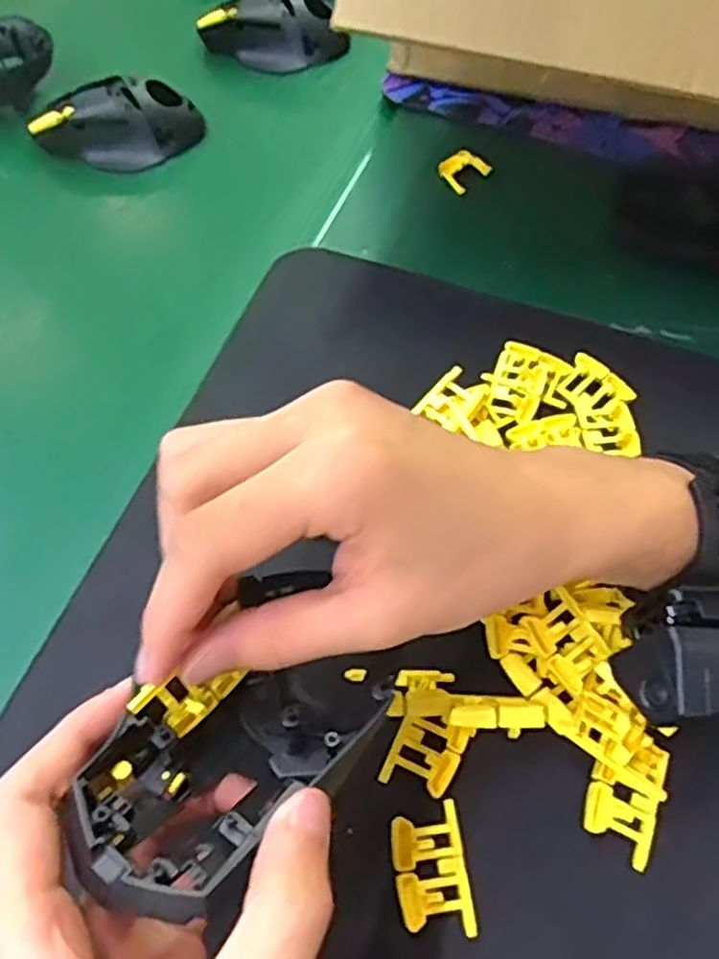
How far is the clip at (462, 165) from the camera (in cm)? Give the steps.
Opposite edges: (446, 184), (481, 157)
True span ≈ 2.8 cm
Apparent span = √((481 - 446)² + (184 - 157)²) = 44 px
Focal length ≈ 720 px
Distance from the camera = focal length × true span / apparent span = 720 × 2.8 / 44 = 45.8 cm
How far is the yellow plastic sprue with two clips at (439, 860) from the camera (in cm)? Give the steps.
Opposite edges: (445, 799), (471, 939)
True span ≈ 5.2 cm
Apparent span = √((471 - 445)² + (939 - 799)²) = 142 px
Distance from the camera = focal length × true span / apparent span = 720 × 5.2 / 142 = 26.4 cm
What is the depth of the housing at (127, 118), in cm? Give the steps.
Opposite edges: (44, 149), (191, 101)
True span ≈ 10.5 cm
Apparent span = √((191 - 44)² + (149 - 101)²) = 155 px
Distance from the camera = focal length × true span / apparent span = 720 × 10.5 / 155 = 48.8 cm
